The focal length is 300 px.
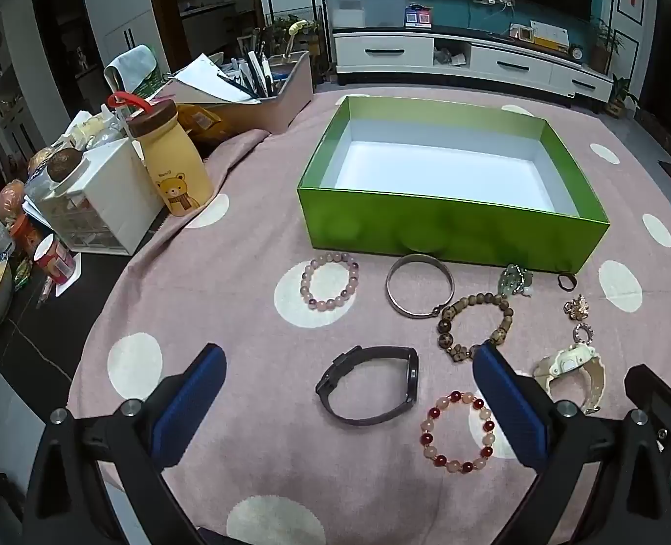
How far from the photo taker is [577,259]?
0.21 metres

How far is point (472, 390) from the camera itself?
194 millimetres

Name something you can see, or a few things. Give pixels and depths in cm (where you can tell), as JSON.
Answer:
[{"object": "dark ring", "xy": [567, 282]}, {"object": "yellow bear bottle", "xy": [175, 164], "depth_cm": 29.9}, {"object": "black wristwatch", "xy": [370, 389], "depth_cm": 20.5}, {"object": "metal bangle", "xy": [419, 290]}, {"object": "brown wooden bead bracelet", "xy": [476, 326]}, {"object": "green box", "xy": [451, 230], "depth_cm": 23.2}]

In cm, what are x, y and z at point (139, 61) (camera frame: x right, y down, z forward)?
(-38.4, -39.4, 37.4)

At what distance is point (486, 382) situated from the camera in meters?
0.09

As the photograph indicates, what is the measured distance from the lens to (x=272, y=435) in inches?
7.51

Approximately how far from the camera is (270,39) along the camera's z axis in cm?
42.6

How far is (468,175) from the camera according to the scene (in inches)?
13.05

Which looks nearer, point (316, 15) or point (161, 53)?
point (316, 15)

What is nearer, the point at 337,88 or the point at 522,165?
the point at 522,165

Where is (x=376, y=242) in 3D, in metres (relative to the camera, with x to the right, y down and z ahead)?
(0.036, -0.027, 0.265)

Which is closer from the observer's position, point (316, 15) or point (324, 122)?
point (324, 122)

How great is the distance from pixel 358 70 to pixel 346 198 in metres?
1.78

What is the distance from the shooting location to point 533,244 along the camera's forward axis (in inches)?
8.57

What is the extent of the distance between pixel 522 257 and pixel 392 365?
0.496 ft

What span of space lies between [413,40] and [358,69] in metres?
0.40

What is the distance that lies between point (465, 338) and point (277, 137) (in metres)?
0.40

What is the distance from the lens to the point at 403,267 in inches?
10.49
